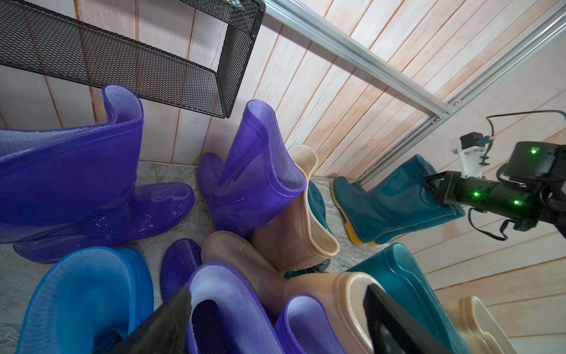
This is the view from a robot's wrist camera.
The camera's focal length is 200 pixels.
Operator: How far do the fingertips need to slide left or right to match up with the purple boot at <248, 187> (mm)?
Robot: Probably 42mm left.
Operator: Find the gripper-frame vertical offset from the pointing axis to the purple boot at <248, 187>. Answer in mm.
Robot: The gripper should go 48mm down.
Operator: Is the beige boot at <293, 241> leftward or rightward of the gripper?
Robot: Right, I think.
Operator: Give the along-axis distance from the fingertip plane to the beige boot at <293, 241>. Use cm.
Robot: Approximately 14.7cm.
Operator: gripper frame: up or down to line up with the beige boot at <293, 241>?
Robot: You'd move down.
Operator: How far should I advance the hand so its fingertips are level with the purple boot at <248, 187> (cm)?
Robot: It's 18.6cm.
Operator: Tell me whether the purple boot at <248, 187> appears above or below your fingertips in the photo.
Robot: The purple boot at <248, 187> appears above the fingertips in the photo.
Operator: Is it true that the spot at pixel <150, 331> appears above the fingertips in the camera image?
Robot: No.
